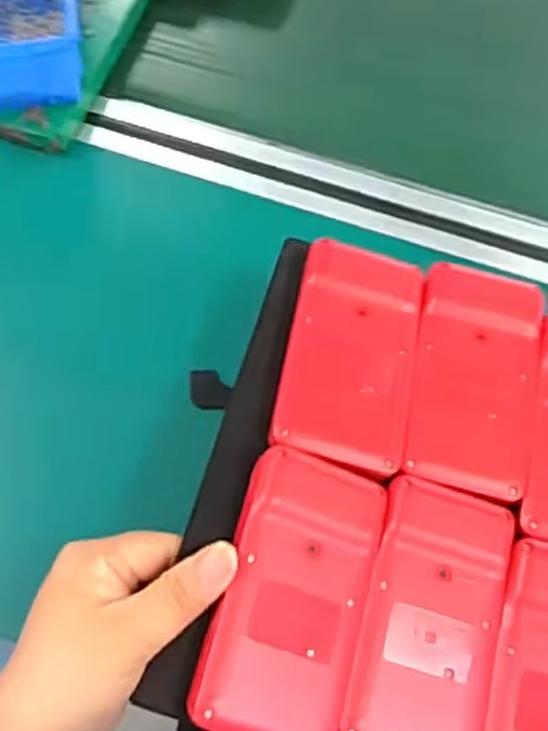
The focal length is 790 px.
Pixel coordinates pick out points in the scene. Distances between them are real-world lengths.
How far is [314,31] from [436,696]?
47.2 cm

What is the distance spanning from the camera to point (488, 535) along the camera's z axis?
0.364 meters

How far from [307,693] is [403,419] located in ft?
0.435

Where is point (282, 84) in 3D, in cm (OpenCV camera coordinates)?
(0.5, -20.5, 59.4)

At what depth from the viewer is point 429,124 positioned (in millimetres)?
591

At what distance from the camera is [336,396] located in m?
0.374

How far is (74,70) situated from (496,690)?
425 mm

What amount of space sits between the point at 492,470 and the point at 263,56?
1.206ft

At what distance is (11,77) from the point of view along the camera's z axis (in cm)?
48.2

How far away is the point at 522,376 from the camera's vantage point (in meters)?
0.401

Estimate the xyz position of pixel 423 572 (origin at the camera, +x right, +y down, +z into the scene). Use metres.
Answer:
(0.066, 0.092, 0.350)

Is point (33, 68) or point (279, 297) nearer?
point (279, 297)

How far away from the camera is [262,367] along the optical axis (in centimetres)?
38.6

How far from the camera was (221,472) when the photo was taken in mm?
355

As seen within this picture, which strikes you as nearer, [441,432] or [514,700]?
[514,700]

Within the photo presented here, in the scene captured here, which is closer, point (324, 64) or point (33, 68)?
point (33, 68)

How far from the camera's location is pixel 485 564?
0.359m

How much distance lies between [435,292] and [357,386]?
7.2 centimetres

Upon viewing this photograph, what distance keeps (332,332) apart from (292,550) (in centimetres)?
11.1

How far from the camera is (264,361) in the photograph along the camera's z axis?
1.268 ft

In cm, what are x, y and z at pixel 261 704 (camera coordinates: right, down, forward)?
(-0.5, 13.7, 31.1)

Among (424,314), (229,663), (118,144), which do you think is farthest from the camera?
(118,144)

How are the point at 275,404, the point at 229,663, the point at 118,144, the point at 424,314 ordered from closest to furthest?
the point at 229,663
the point at 275,404
the point at 424,314
the point at 118,144
